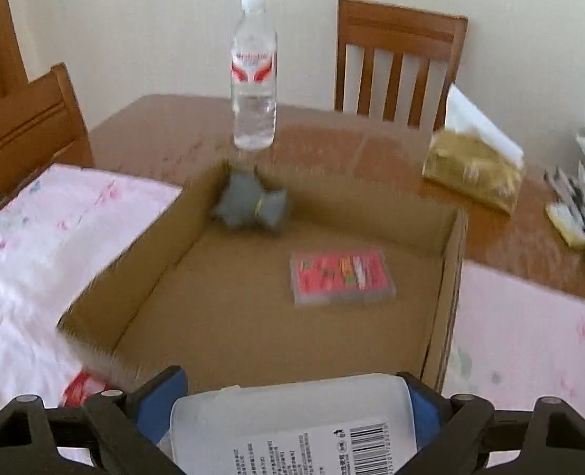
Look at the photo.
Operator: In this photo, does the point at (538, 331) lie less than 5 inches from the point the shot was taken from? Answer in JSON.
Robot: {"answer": false}
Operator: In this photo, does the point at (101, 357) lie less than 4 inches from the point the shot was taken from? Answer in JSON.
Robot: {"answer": false}
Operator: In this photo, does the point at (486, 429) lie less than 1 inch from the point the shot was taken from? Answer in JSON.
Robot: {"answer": false}
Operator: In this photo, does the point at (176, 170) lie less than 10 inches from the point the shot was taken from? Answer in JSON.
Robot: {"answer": false}
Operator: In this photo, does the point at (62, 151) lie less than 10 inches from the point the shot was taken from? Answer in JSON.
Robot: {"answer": false}
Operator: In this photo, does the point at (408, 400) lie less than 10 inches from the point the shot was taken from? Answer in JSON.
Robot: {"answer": true}
